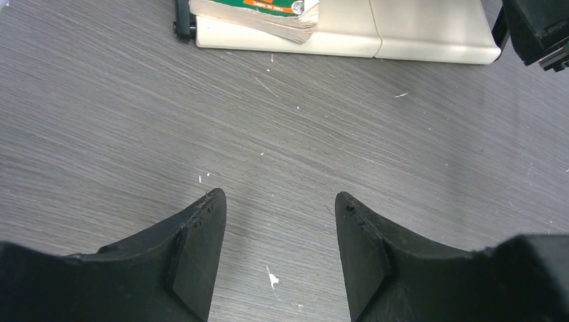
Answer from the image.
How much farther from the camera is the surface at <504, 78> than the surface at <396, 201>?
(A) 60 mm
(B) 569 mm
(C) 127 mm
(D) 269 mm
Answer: (C) 127 mm
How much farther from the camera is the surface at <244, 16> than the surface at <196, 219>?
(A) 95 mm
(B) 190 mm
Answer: (B) 190 mm
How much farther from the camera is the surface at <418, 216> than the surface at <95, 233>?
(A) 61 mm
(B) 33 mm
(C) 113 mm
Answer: (C) 113 mm
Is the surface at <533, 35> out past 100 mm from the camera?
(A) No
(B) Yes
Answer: (B) Yes
